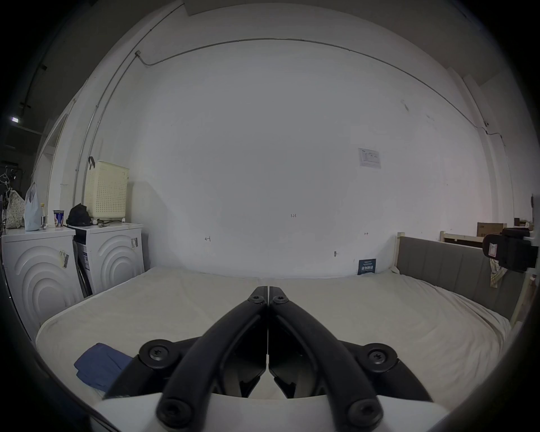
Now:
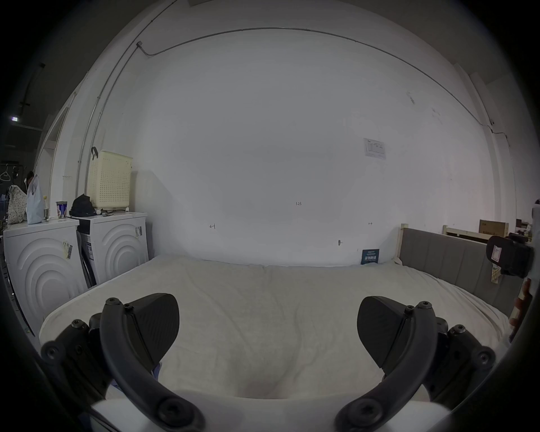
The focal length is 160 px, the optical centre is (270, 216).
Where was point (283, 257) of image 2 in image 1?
[278, 269]
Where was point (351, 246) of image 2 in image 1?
[347, 257]
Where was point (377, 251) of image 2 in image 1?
[374, 260]
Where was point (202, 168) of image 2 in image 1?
[197, 180]
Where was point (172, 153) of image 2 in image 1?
[168, 165]
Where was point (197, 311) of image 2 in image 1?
[190, 324]
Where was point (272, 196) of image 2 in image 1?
[266, 208]
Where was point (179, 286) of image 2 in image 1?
[173, 299]
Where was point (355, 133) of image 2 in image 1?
[349, 143]
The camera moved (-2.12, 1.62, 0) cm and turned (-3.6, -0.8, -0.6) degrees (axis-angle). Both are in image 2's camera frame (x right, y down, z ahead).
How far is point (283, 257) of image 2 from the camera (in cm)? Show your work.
Same point in image 1: (278, 269)
Lens distortion: small
With the camera's turn undone = (278, 269) rotated by (3.6, 0.8, 0.6) degrees = (280, 258)
Parallax in x = 280 - 283 = -3 px, too small to triangulate
Depth by eye ≈ 116.7 cm
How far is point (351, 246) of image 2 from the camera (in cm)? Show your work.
Same point in image 1: (347, 257)
Lens distortion: too large to triangulate
Depth by eye ≈ 115.1 cm
